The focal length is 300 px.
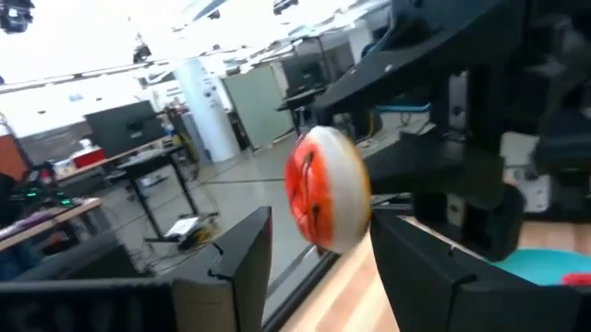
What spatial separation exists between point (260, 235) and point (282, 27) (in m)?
5.906

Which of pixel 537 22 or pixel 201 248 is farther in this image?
pixel 201 248

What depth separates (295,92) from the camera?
161.96 inches

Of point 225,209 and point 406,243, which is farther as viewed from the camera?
point 225,209

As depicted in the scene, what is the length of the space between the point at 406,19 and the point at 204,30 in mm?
6035

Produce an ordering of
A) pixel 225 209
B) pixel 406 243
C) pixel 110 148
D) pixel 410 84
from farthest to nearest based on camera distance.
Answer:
pixel 225 209 → pixel 110 148 → pixel 410 84 → pixel 406 243

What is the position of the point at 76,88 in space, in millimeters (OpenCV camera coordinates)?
(-3454, -1259, 4601)

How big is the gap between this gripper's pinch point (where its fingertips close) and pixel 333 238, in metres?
0.008

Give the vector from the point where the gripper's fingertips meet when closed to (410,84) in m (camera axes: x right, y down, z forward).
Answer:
(0.032, -0.051, 0.002)

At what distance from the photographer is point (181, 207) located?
3947mm

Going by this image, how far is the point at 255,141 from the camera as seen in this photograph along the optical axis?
569.9 centimetres

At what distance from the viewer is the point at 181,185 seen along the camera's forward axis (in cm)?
336.1

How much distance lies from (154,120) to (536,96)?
334.8 cm

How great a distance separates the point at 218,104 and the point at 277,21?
1868mm

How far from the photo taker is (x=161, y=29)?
5.164 m

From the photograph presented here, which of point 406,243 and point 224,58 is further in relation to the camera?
point 224,58

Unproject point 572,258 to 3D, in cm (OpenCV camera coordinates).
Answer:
(38.2, 12.6, 41.3)

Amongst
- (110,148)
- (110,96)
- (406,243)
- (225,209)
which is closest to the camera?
(406,243)

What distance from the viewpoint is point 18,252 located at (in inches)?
92.37

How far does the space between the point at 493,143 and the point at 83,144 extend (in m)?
5.677

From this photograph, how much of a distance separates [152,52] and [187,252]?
4.066 m

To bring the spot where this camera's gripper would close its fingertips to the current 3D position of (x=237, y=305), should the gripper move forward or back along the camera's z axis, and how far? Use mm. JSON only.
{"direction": "back", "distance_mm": 47}

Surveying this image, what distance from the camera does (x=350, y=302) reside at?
19.17 inches

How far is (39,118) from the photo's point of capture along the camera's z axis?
168.33 inches

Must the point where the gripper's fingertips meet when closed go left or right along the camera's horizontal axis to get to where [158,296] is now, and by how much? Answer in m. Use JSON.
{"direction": "left", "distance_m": 0.027}

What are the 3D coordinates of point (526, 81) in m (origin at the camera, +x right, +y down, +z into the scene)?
(0.097, -0.037, 0.126)

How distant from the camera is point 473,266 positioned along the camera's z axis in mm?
66
